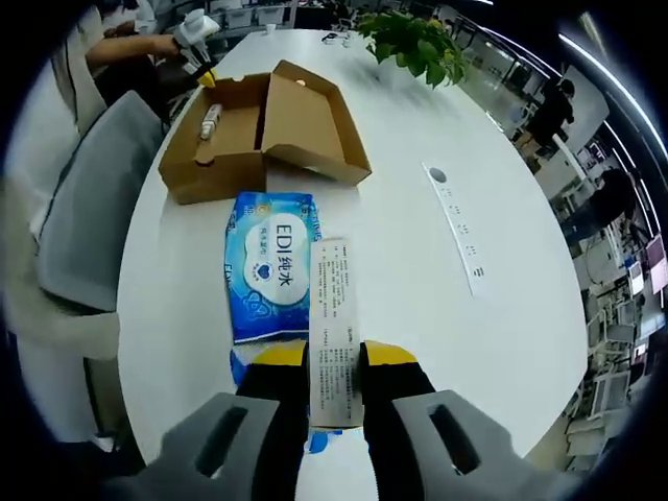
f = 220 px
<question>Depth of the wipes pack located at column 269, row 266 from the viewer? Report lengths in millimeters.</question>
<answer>237</answer>
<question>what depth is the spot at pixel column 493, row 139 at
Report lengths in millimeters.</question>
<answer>581</answer>
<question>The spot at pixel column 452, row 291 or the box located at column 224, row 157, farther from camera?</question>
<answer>spot at pixel column 452, row 291</answer>
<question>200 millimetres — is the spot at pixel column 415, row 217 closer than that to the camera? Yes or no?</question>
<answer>No.</answer>
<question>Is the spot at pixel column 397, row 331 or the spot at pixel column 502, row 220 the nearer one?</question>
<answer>spot at pixel column 397, row 331</answer>
